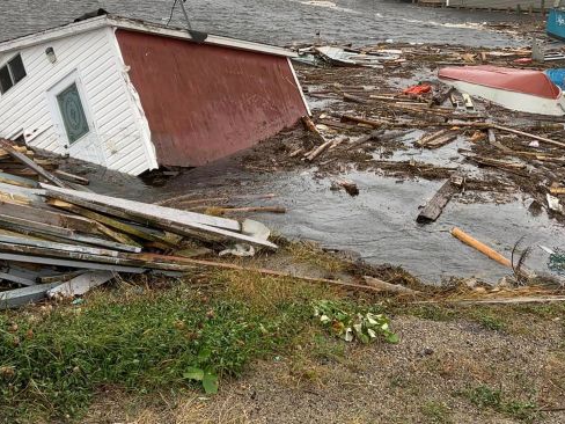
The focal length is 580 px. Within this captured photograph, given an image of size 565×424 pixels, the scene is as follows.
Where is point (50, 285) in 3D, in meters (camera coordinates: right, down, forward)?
(-3.01, 0.95, 7.56)

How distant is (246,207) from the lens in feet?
40.2

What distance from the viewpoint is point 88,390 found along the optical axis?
5.23m

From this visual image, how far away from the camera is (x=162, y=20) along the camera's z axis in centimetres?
4688

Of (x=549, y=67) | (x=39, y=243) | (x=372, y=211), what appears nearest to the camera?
(x=39, y=243)

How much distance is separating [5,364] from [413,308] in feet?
15.6

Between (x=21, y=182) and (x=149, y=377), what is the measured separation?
6396mm

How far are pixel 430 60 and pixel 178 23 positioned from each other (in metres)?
22.9

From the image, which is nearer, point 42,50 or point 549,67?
point 42,50

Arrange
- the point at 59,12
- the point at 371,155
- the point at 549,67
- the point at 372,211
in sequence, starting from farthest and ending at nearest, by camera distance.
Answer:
1. the point at 59,12
2. the point at 549,67
3. the point at 371,155
4. the point at 372,211

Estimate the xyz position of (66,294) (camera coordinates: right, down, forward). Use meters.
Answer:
(-2.74, 1.05, 7.40)

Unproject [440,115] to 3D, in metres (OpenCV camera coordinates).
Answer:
(5.63, -3.45, 20.81)

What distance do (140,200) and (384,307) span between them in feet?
22.1

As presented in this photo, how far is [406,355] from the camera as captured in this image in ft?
20.6

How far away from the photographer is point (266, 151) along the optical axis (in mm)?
16046

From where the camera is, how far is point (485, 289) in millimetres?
8869

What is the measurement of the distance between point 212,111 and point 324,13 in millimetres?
48886

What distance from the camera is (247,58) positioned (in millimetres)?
15919

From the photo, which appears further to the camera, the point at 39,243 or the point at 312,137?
the point at 312,137

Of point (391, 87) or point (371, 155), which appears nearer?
point (371, 155)

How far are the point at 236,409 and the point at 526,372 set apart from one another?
3050 mm

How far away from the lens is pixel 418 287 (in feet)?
29.0

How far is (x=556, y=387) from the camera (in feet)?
19.1
